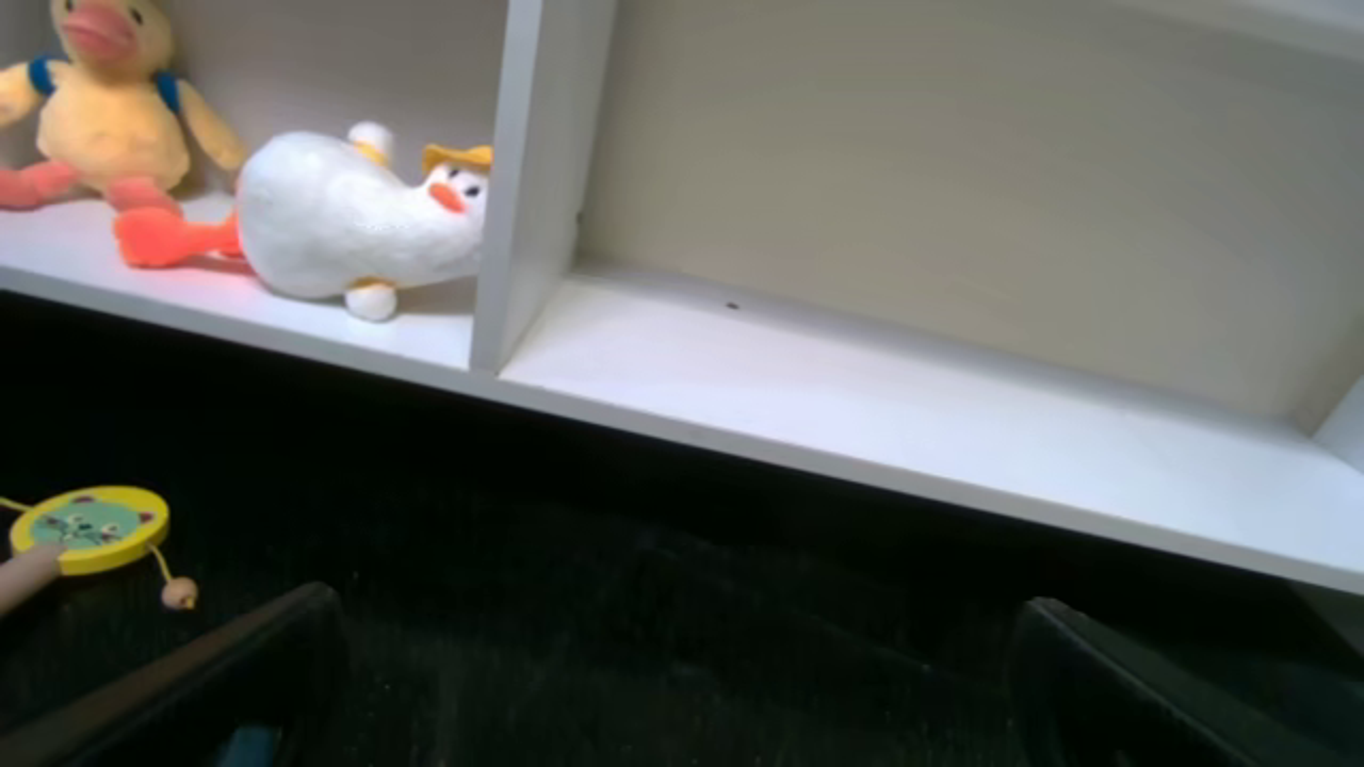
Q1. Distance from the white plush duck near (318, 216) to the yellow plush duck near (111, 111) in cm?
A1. 16.6 cm

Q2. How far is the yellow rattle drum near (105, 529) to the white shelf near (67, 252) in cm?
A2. 13.0 cm

